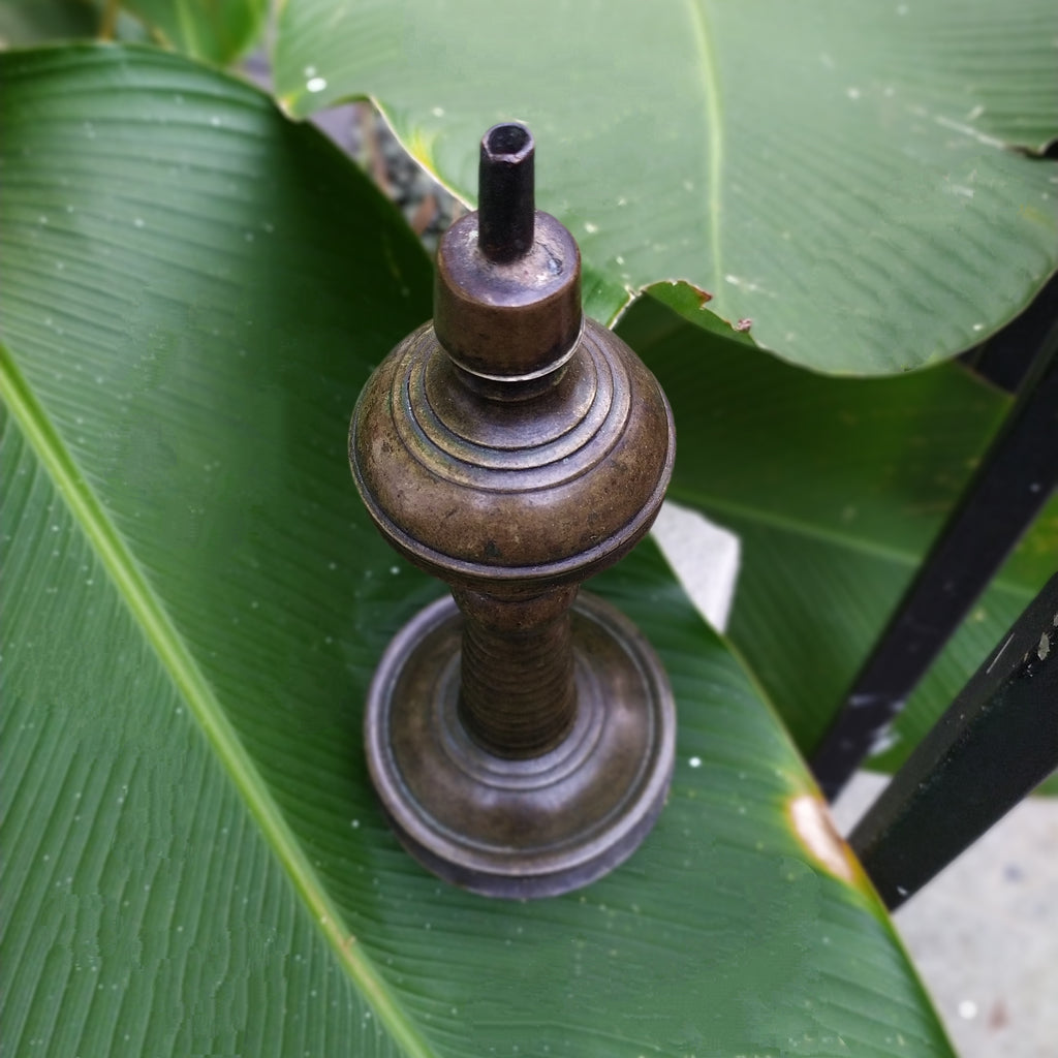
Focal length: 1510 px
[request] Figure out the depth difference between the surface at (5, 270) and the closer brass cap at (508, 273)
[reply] 13.9 centimeters
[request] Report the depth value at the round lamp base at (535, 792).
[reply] 37.7 centimeters
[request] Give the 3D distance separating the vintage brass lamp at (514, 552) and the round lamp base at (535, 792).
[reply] 11.2 centimeters
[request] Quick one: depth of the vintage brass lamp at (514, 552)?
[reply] 28.3 centimeters
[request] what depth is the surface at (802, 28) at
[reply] 39.4 centimeters
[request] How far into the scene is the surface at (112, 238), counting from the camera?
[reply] 40.4 centimeters
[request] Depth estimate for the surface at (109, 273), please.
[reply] 40.1 centimeters
